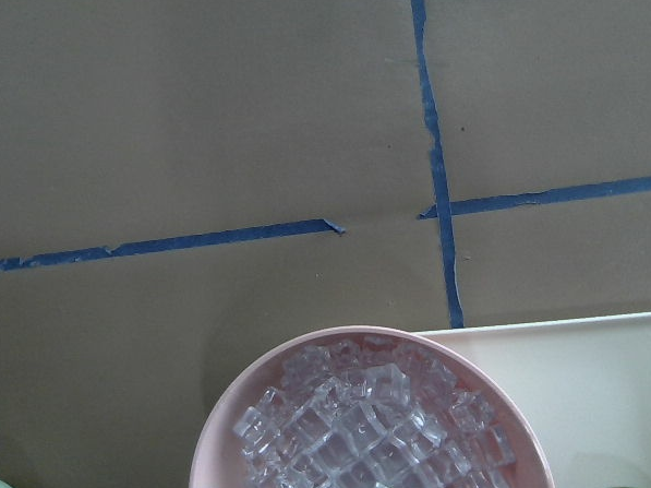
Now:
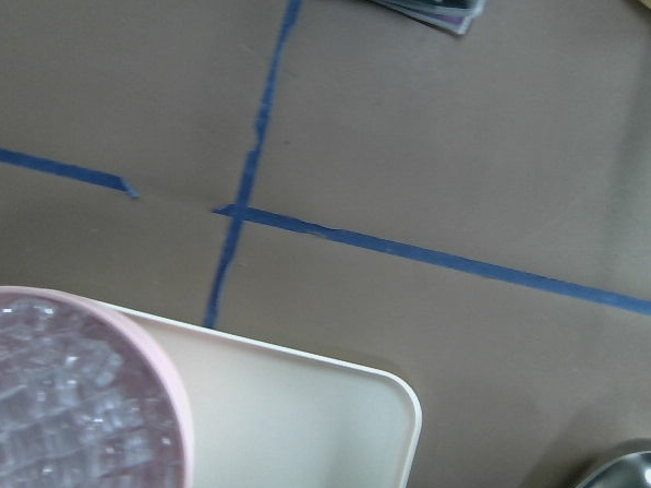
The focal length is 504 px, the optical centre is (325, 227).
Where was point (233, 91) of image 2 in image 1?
[395, 102]
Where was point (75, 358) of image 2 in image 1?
[372, 389]
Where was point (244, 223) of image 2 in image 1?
[453, 218]
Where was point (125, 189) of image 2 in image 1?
[331, 228]
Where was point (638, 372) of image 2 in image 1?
out of view
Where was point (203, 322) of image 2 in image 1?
[451, 324]
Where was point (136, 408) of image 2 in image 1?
[444, 419]
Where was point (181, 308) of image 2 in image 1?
[424, 319]
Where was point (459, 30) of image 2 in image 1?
out of view
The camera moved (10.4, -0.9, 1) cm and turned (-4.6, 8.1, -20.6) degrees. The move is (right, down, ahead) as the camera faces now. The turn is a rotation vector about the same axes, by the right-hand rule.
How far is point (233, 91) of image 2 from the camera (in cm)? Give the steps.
Same point in image 1: (395, 102)
Lens distortion: small
With the camera's turn undone = (395, 102) rotated by (4.6, -8.1, 20.6) degrees = (372, 82)
Shift in x = 372 − 233 = 139 px
Pixels from centre = 372 − 325 = 47 px
Depth = (focal length × move right − pixels from centre × move ahead) ÷ shift = (504 × 10.4 − 47 × 1) ÷ 139 = (5241.6 − 47) ÷ 139 = 5194.6 ÷ 139 = 37.4 cm
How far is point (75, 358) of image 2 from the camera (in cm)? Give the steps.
Same point in image 1: (372, 389)
Lens distortion: small
With the camera's turn undone = (372, 389) rotated by (4.6, -8.1, 20.6) degrees = (250, 340)
Shift in x = 250 − 75 = 175 px
Pixels from centre = 250 − 325 = -75 px
Depth = (focal length × move right − pixels from centre × move ahead) ÷ shift = (504 × 10.4 − (-75) × 1) ÷ 175 = (5241.6 − (-75)) ÷ 175 = 5316.6 ÷ 175 = 30.4 cm
